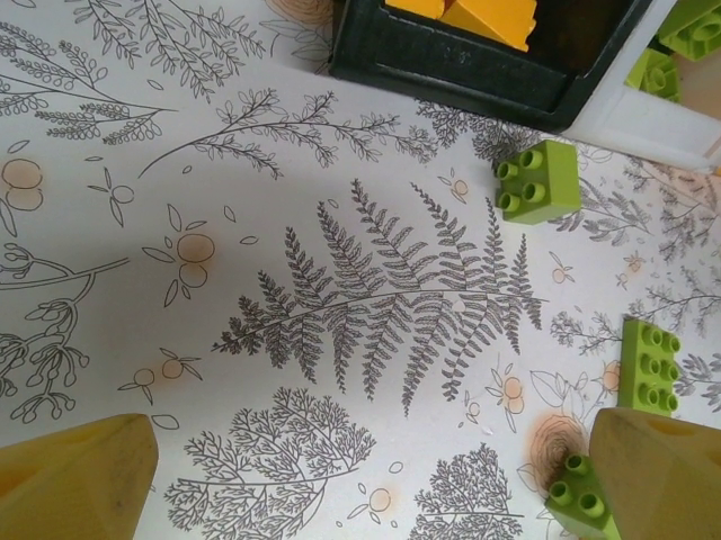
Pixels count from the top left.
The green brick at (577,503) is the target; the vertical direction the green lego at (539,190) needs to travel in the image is down.
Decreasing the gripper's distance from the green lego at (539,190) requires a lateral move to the right.
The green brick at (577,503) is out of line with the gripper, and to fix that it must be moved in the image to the left.
